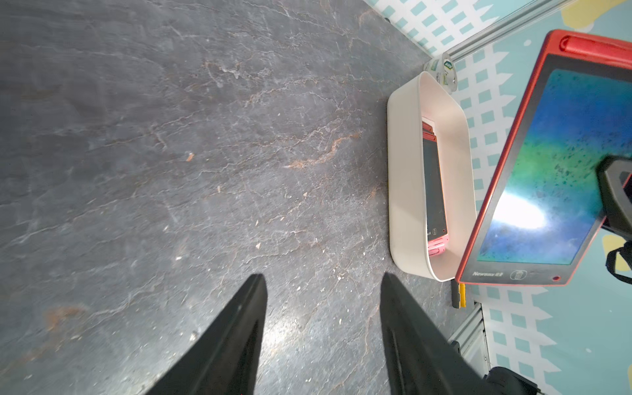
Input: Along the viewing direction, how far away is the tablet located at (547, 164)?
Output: Looks like 21.4 cm.
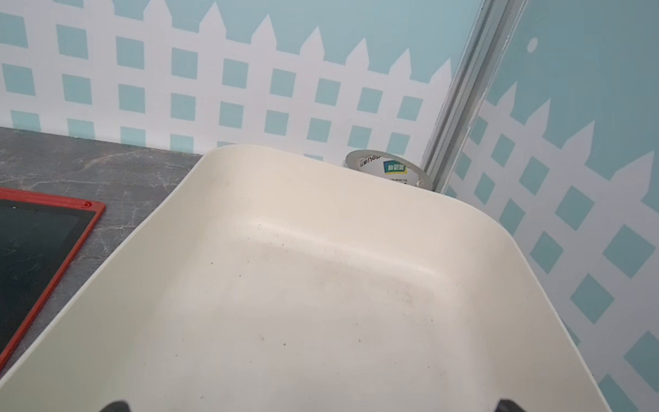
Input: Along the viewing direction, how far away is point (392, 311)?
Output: Looks like 30.7 cm.
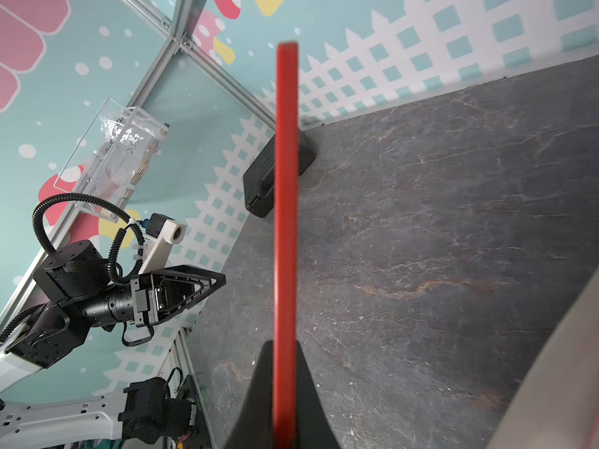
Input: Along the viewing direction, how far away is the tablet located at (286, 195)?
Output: Looks like 6.2 cm.
